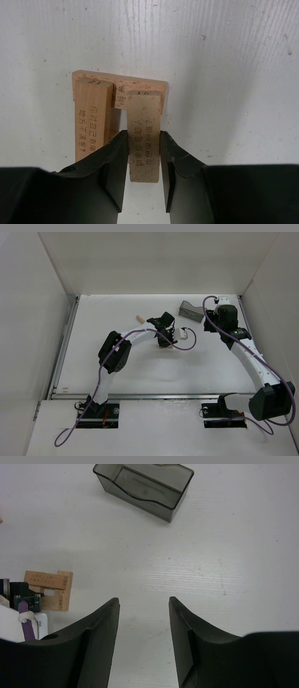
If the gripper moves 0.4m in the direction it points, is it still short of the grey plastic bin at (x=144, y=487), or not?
No.
